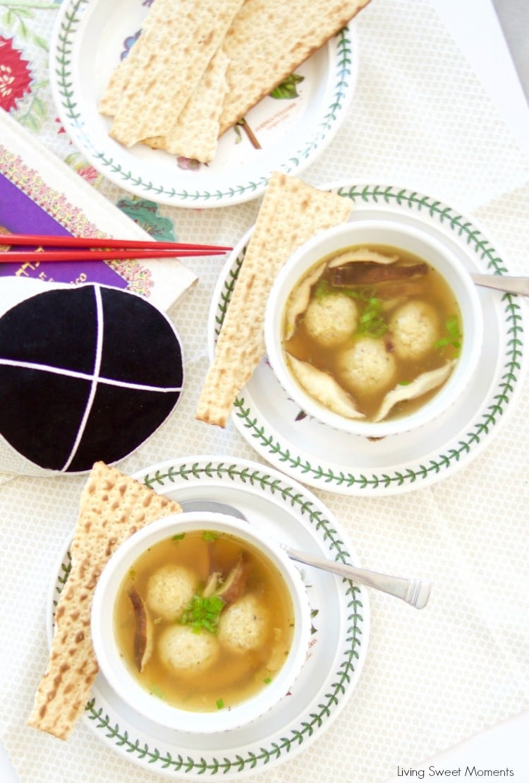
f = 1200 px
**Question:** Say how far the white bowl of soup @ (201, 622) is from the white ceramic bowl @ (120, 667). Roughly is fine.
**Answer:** Approximately 0.06m.

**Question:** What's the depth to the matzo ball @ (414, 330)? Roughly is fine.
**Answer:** Maybe 0.81m.

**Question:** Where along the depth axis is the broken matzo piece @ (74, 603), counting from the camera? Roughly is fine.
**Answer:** 0.80m or so.

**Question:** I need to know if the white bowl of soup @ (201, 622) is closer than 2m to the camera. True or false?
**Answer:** True

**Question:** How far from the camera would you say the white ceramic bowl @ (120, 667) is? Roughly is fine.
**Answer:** Estimated at 0.77m.

